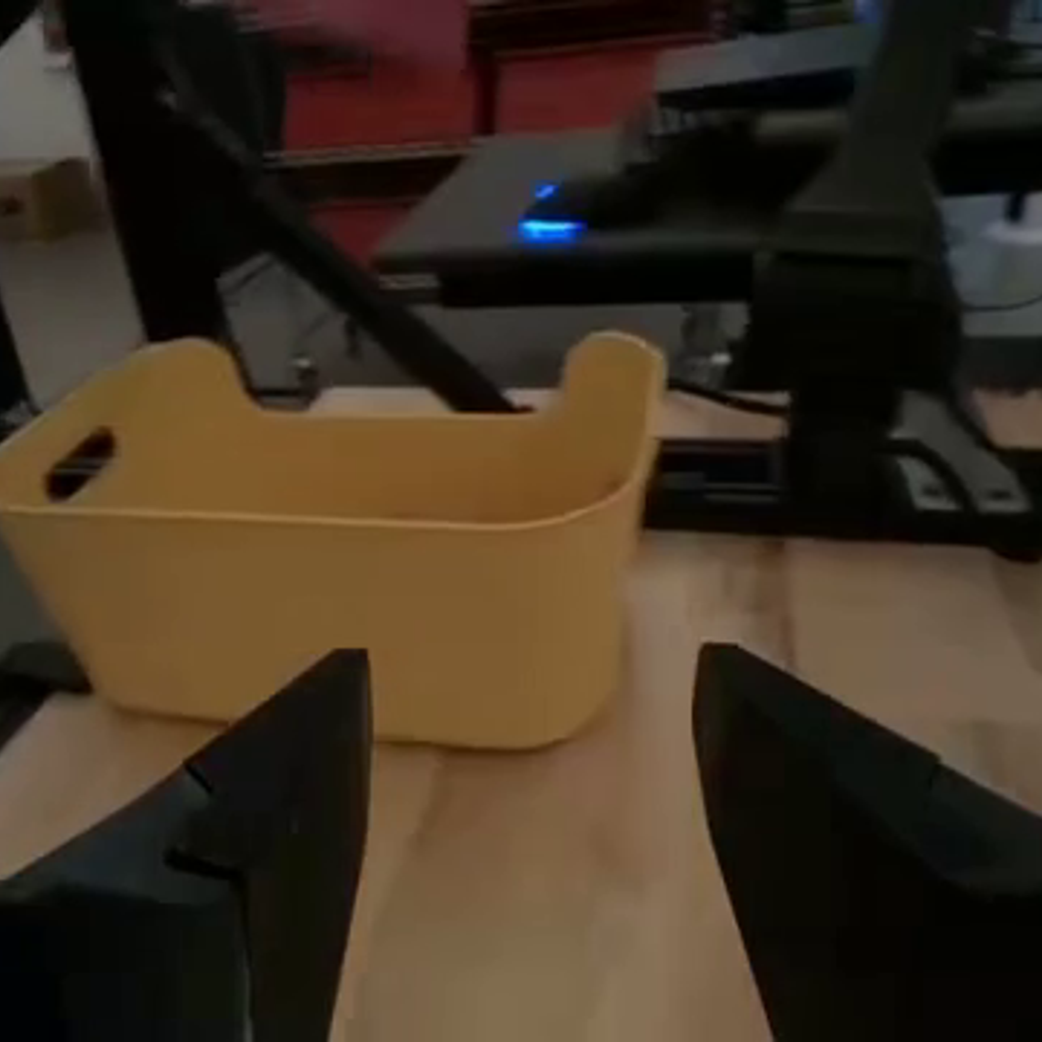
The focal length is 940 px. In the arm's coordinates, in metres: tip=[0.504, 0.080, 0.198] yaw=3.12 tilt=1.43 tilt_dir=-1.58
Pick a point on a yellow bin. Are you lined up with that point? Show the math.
Yellow bin: at (276, 536)
Going straight down, the gripper lands: below the image
Gap right in the image ≈ -0.072 m
Gap up in the image ≈ 0.198 m
Image right, in the arm's axes = (cos(yaw), sin(yaw)) = (cos(3.12), sin(3.12)) = (-1.000, 0.022)
Image up, in the arm's axes = (-sin(yaw), cos(yaw)) = (-0.022, -1.000)
Move = gap right · image right + gap up · image up = -0.072 · (-1.000, 0.022) + 0.198 · (-0.022, -1.000) = (0.068, -0.200) m
Target = tip + move = (0.504, 0.080) + (0.068, -0.200) = (0.572, -0.120) m
Length of the move = √(0.068² + (-0.200)²) = 0.211 m
Lined up (within 0.02 m)? 0.211 ≥ 0.02, so no
